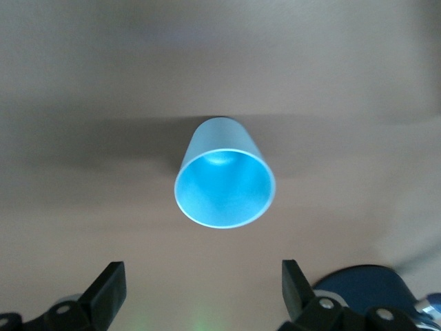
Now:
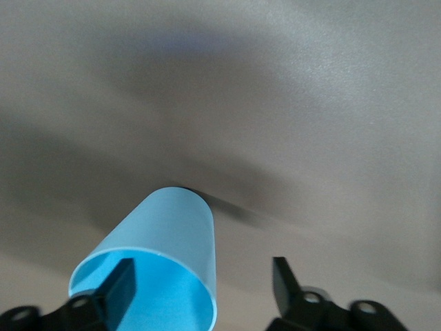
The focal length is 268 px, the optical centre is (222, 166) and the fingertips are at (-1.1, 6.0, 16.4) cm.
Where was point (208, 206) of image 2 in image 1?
[238, 122]
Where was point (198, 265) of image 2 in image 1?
[250, 149]
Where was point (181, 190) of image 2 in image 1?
[216, 118]
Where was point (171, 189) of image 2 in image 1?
[208, 121]
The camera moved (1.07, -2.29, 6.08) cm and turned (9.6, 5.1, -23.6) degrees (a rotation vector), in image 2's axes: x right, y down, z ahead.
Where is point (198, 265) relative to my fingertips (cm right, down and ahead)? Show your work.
Same point in image 1: (250, 149)
Lens distortion: small
Without the rotation = (250, 149) rotated by (-9.6, -5.1, 23.6) degrees = (222, 201)
Parallax in y = 201 - 265 = -64 px
Pixels from centre = 201 - 166 = 35 px
Depth = (focal length * move down - pixels from centre * move ahead) / parallax = (268 * (-2.29) - 35 * 6.08) / (-64) = (-613.72 - 212.8) / (-64) = -826.52 / (-64) = 12.9 cm
Right of the camera = (x - centre x) * depth / focal length = (198 - 222) * 12.9 / 268 = -1.2 cm
Down from the camera = (y - centre y) * depth / focal length = (265 - 166) * 12.9 / 268 = 4.8 cm
From the fingertips = (right, down, depth) - fingertips = (-1.2, 4.8, 12.9) - (-1.1, 6.0, 16.4) = (-0.1, -1.2, -3.5) cm
Between the fingers? maybe
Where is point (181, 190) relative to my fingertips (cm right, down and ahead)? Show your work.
Same point in image 1: (216, 118)
Lens distortion: small
Without the rotation = (216, 118) rotated by (-9.6, -5.1, 23.6) degrees = (203, 159)
Parallax in y = 159 - 190 = -31 px
Pixels from centre = 159 - 166 = -7 px
Depth = (focal length * move down - pixels from centre * move ahead) / parallax = (268 * (-2.29) - (-7) * 6.08) / (-31) = (-613.72 - (-42.56)) / (-31) = -571.16 / (-31) = 18.4 cm
Right of the camera = (x - centre x) * depth / focal length = (181 - 222) * 18.4 / 268 = -2.8 cm
Down from the camera = (y - centre y) * depth / focal length = (190 - 166) * 18.4 / 268 = 1.6 cm
From the fingertips = (right, down, depth) - fingertips = (-2.8, 1.6, 18.4) - (-1.1, 6.0, 16.4) = (-1.7, -4.4, 2.0) cm
Between the fingers? no
